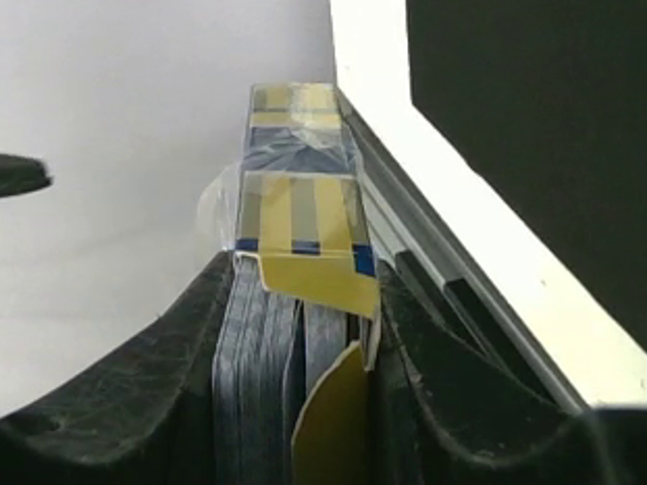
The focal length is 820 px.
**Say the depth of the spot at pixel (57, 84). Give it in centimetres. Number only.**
64.0

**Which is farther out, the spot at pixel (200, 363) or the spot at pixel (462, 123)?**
spot at pixel (462, 123)

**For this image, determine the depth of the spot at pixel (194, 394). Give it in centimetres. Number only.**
8.7

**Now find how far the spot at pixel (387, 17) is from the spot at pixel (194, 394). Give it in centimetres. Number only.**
42.8

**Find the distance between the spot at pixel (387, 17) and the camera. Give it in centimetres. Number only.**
48.5

